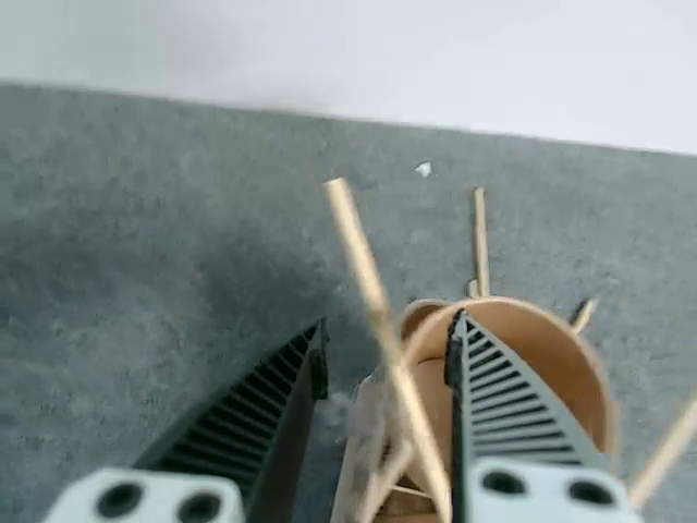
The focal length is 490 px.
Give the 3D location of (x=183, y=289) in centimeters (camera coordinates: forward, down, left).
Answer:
(34.9, 2.0, 11.6)

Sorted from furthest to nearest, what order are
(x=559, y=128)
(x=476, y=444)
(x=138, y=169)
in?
(x=559, y=128) > (x=138, y=169) > (x=476, y=444)

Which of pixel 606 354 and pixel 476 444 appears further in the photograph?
pixel 606 354

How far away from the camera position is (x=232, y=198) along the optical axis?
38.2 centimetres

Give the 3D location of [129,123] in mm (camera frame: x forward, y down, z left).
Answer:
(401, -111, 177)

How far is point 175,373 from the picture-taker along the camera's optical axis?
0.325 metres

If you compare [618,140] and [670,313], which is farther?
[618,140]

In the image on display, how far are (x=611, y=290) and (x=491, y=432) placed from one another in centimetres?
34.3

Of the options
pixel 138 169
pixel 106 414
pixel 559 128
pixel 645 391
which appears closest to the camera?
pixel 106 414

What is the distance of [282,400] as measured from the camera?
10.3 cm

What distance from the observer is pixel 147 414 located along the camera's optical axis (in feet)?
1.026

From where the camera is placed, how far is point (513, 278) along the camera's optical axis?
1.237 ft

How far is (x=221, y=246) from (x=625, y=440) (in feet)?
1.026

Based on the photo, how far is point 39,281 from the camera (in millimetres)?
341

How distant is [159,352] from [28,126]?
219 millimetres

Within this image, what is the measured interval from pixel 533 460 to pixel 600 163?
0.416 metres

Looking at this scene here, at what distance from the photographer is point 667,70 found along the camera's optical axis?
0.367 m

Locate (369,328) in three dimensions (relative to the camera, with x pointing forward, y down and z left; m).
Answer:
(0.350, 0.048, -0.016)

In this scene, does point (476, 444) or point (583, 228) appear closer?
point (476, 444)

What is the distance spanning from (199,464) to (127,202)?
331mm

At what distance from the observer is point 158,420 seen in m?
0.312

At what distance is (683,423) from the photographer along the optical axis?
0.343 metres

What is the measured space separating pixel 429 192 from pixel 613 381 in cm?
19.4
